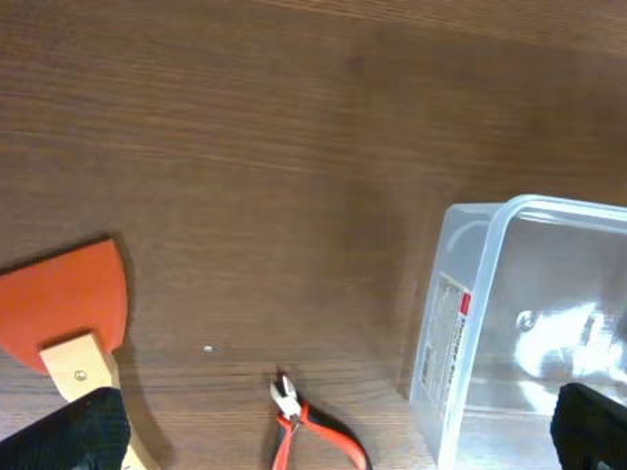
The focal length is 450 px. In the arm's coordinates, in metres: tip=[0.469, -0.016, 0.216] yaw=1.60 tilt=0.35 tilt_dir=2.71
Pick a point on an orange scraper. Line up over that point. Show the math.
Orange scraper: pixel (47, 307)
Going straight down, the gripper lands at: (289, 252)
Gap right in the image ≈ -0.156 m
Gap up in the image ≈ -0.032 m
Image right, in the arm's axes = (cos(yaw), sin(yaw)) = (cos(1.60), sin(1.60)) = (-0.029, 1.000)
Image up, in the arm's axes = (-sin(yaw), cos(yaw)) = (-1.000, -0.029)
Move = gap right × image right + gap up × image up = -0.156 × (-0.029, 1.000) + (-0.032) × (-1.000, -0.029) = (0.037, -0.155) m
Target = tip + move = (0.469, -0.016) + (0.037, -0.155) = (0.506, -0.171) m
Length of the move = √(0.037² + (-0.155)²) = 0.159 m
Lined up before the move (within 0.02 m)? 0.159 ≥ 0.02, so no
